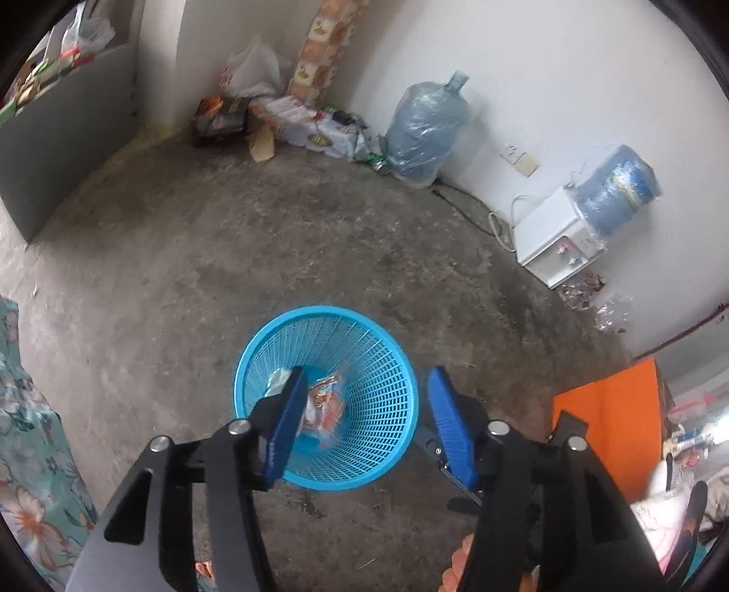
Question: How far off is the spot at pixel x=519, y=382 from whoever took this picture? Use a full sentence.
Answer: The estimated depth of the spot at pixel x=519, y=382 from the camera is 31.6 inches.

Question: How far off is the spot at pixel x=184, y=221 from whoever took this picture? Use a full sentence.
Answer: The estimated depth of the spot at pixel x=184, y=221 from the camera is 23.4 inches.

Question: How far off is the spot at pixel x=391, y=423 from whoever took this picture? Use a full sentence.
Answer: The estimated depth of the spot at pixel x=391, y=423 from the camera is 16.4 inches.

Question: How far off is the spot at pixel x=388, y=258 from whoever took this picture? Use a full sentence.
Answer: The estimated depth of the spot at pixel x=388, y=258 from the camera is 31.4 inches.

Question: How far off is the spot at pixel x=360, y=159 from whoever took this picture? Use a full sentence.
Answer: The estimated depth of the spot at pixel x=360, y=159 from the camera is 36.8 inches.

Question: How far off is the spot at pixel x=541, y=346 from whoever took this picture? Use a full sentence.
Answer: The estimated depth of the spot at pixel x=541, y=346 from the camera is 36.7 inches.

